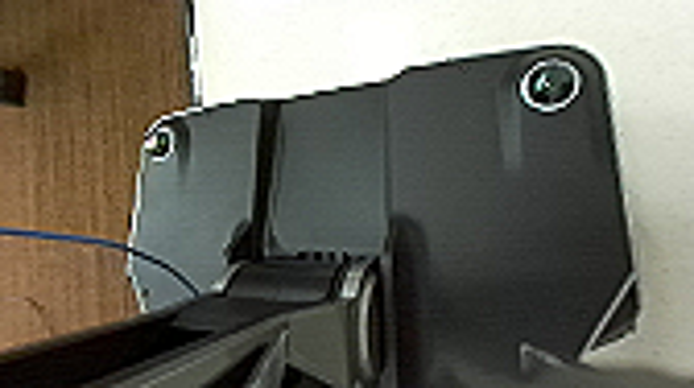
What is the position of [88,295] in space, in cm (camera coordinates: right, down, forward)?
(-71.5, 28.3, 103.7)

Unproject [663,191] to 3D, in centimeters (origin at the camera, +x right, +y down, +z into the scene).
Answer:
(48.0, -0.3, 56.4)

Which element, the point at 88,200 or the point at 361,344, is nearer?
the point at 361,344

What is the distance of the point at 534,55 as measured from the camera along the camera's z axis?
0.388 m

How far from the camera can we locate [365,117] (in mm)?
507

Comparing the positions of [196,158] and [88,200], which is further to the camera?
[88,200]

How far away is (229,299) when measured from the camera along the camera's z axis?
1.119 feet

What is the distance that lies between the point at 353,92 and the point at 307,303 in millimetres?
317

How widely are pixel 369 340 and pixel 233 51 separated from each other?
0.783 m

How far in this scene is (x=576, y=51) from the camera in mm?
375

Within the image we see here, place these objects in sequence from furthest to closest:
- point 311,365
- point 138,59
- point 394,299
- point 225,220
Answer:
point 138,59, point 225,220, point 394,299, point 311,365

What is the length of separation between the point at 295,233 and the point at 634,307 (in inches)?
14.93

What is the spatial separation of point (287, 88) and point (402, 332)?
614mm

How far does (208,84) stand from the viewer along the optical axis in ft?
2.995

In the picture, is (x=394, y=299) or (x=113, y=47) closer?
(x=394, y=299)

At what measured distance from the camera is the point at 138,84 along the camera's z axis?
3.300ft

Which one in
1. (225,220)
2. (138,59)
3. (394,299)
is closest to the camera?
(394,299)

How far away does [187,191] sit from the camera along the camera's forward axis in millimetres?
553

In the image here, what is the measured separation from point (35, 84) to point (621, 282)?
5.042ft

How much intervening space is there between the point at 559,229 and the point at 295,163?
339 millimetres

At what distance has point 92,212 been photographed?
1.043m

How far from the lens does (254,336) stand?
0.752 ft

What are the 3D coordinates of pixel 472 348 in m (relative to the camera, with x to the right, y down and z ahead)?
(0.127, 0.155, 0.373)
